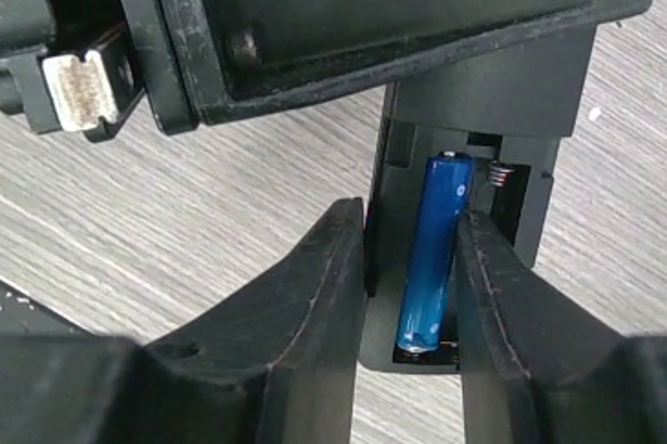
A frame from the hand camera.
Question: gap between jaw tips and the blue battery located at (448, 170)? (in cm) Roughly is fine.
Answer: 2 cm

